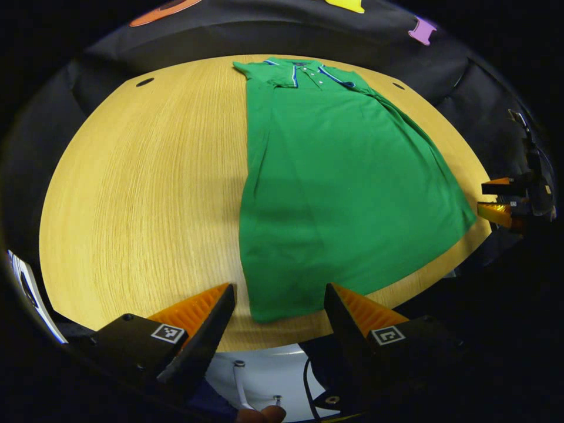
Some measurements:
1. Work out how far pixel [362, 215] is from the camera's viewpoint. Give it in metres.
I'd estimate 0.17 m.
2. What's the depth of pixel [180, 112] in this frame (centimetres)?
Looks like 21 cm.
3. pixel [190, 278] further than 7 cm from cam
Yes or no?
yes
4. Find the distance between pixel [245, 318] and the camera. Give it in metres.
It's 0.13 m away.
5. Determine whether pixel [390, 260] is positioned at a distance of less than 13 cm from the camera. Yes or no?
no
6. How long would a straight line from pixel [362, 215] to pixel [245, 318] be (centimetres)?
Looks like 15 cm.
